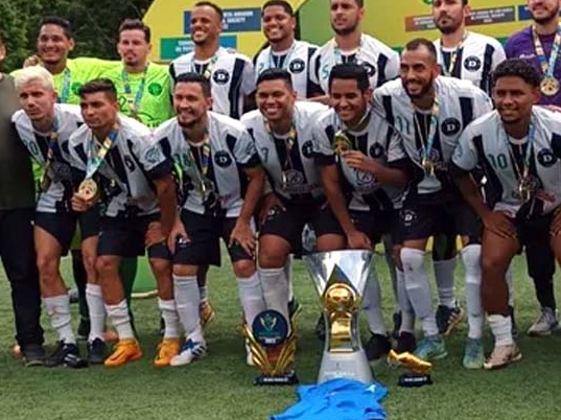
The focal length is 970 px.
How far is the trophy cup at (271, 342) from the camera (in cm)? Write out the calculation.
Opposite edges: (269, 309), (273, 385)
True size ≈ 37.1 cm
Apparent size = √((273 - 269)² + (385 - 309)²) = 76 px
Distance = focal length × true size / apparent size = 970 × 37.1 / 76 = 473.5 cm
